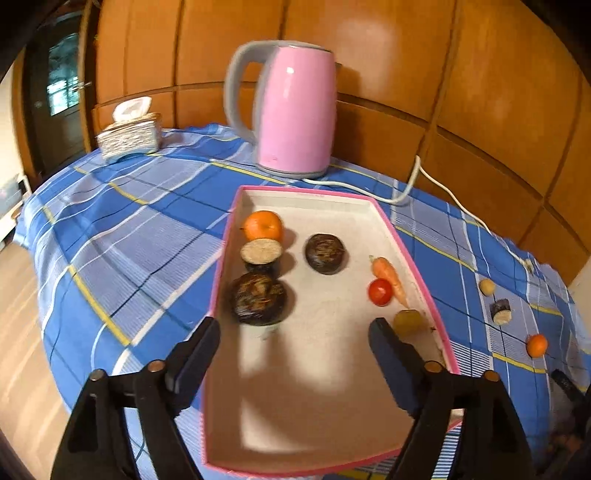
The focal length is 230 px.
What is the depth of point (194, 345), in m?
0.080
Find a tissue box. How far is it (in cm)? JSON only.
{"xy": [138, 135], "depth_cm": 41.4}
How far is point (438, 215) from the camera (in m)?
0.384
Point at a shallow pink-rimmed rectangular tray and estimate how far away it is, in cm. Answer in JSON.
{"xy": [298, 399], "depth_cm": 14.0}
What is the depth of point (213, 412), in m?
0.119
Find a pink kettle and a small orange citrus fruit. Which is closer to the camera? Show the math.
Pink kettle: pixel (294, 112), depth ≈ 29.9 cm
Small orange citrus fruit: pixel (263, 224), depth ≈ 22.3 cm
Depths: 22.3 < 29.9
Closer to the camera: small orange citrus fruit
